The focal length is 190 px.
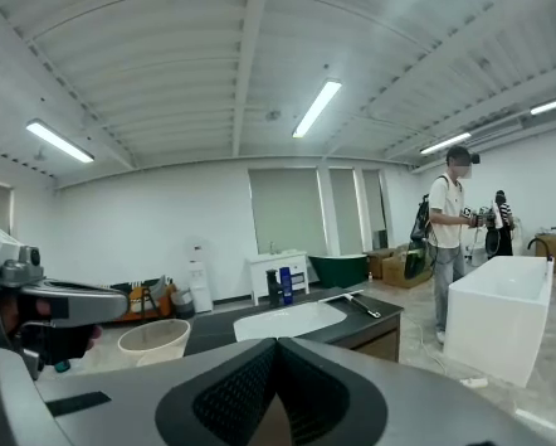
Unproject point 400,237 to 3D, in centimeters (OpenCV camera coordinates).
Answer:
(315.6, 31.8, 437.2)

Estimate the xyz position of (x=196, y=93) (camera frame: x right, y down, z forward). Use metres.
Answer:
(-0.922, -1.499, 1.906)

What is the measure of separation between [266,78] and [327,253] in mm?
3260

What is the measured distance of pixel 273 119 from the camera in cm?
215.4

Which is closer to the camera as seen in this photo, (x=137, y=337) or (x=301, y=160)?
(x=137, y=337)

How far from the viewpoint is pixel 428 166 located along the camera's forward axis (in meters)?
4.06

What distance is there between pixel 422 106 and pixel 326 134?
1687 millimetres

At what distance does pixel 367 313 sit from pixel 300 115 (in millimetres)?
2836

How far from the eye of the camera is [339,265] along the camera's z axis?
316.1 cm

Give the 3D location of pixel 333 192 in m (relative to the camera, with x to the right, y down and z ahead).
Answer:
(1.232, -0.694, 4.108)

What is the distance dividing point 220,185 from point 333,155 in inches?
93.94

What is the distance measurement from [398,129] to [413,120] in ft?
1.16

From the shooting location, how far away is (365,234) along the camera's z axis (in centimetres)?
416.5

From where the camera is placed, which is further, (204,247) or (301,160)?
(301,160)

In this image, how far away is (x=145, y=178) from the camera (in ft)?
9.91

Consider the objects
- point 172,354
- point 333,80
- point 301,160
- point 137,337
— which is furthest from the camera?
point 301,160

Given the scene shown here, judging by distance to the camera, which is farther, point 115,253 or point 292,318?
point 115,253

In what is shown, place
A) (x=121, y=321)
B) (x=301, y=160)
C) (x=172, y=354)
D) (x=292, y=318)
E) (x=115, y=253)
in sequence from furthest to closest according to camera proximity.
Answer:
(x=301, y=160)
(x=115, y=253)
(x=121, y=321)
(x=172, y=354)
(x=292, y=318)

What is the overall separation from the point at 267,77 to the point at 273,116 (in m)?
0.45

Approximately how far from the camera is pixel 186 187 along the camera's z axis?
3.23m

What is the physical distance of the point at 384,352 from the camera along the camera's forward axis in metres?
0.57

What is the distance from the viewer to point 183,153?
3.09 metres

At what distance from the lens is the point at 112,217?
2.77m
